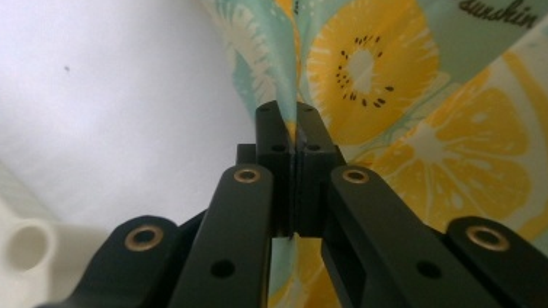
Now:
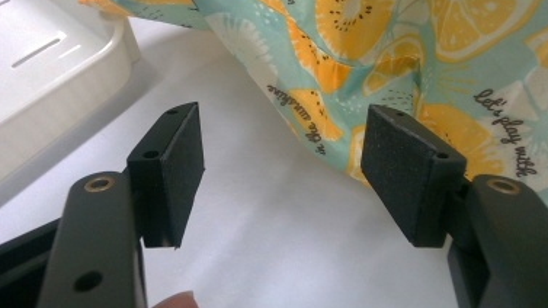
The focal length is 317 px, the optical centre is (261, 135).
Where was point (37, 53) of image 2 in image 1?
out of view
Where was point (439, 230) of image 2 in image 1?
on the gripper
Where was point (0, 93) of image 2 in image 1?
out of view
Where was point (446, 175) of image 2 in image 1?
on the gripper
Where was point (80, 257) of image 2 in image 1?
on the gripper
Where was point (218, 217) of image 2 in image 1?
out of view
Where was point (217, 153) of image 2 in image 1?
out of view
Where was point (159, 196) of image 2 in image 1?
on the gripper
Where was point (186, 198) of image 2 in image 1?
on the gripper
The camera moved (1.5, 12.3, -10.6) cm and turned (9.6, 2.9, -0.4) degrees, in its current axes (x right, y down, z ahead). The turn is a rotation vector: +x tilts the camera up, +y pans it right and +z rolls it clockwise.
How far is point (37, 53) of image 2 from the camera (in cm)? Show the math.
Match in image 1: out of view, so can't triangulate
Depth by eye ~ 21.9 cm
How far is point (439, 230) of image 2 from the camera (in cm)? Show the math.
Match in image 1: it moves with the camera, so can't triangulate
Depth by eye ~ 8.2 cm
